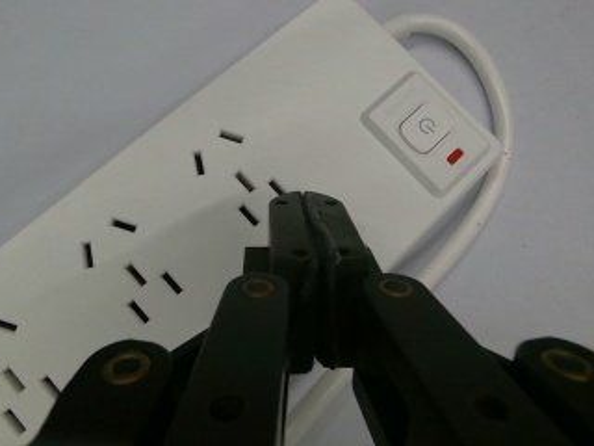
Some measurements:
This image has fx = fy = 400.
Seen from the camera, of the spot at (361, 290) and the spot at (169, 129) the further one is the spot at (169, 129).
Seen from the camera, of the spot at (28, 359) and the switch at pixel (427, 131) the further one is the switch at pixel (427, 131).
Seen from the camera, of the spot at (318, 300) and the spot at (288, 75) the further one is the spot at (288, 75).
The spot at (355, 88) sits 140 mm from the camera.
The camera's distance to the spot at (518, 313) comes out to 157 mm.
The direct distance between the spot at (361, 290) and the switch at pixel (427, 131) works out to 81 mm.
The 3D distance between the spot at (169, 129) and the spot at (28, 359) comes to 81 mm.
